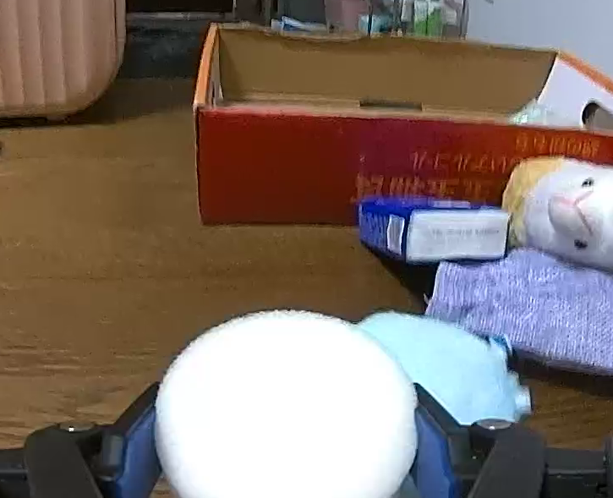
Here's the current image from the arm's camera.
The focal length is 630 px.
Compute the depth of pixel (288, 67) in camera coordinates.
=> 54.0 centimetres from the camera.
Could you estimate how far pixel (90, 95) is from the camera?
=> About 47.7 centimetres from the camera.
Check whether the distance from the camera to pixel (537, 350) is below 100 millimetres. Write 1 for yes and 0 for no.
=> 0
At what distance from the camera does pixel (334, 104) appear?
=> Maybe 55.9 centimetres.
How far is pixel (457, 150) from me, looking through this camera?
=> Approximately 34.8 centimetres.
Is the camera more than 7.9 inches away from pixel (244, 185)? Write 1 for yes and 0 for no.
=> 1
